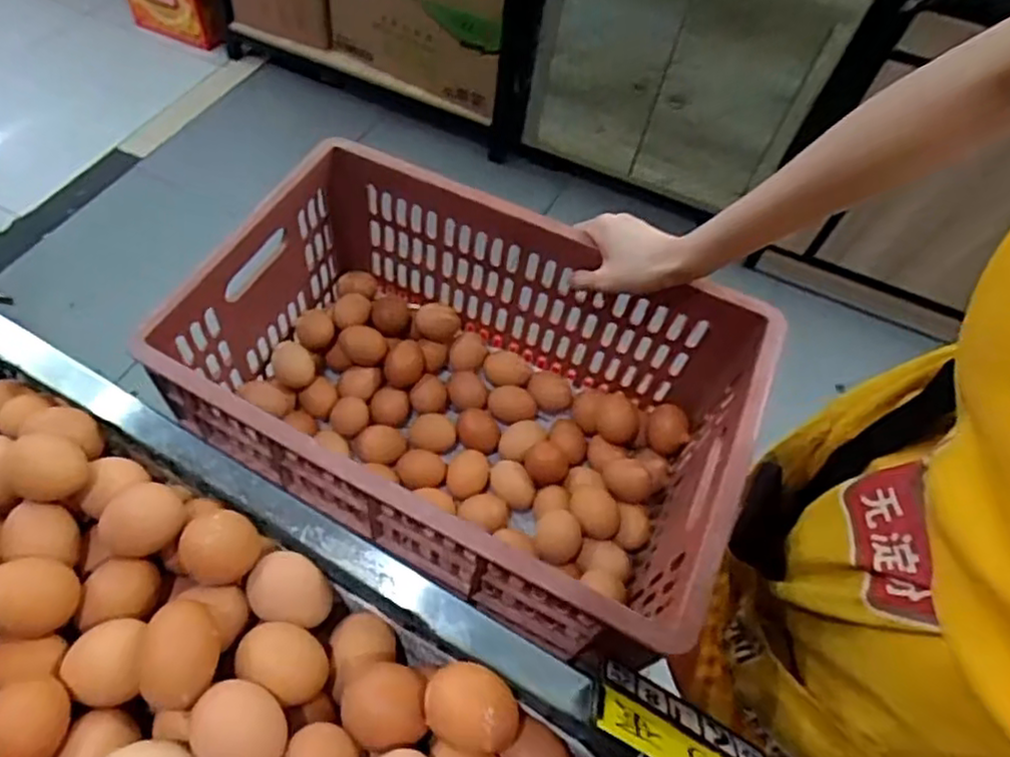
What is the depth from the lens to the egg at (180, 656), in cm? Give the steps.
Edge pixels: (180, 599), (180, 710)
Real span across the view ~ 6.1 cm
Span in the image = 710 - 599 = 111 px
Focal length ~ 670 px
Distance from the camera = focal length * real span / span in the image = 670 * 6.1 / 111 = 36.8 cm
